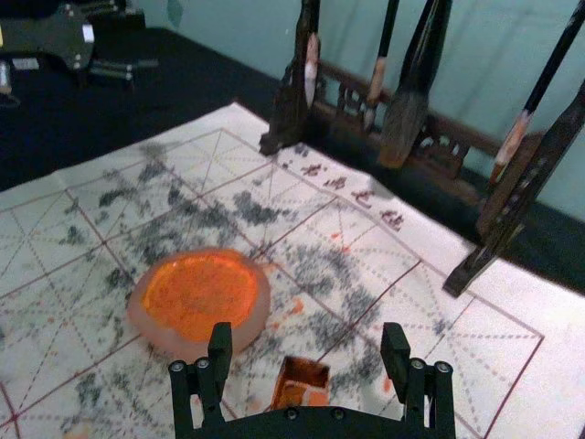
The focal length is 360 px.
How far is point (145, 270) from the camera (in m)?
0.30
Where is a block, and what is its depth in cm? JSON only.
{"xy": [300, 385], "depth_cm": 20.8}
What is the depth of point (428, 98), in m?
0.27
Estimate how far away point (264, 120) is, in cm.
48.0
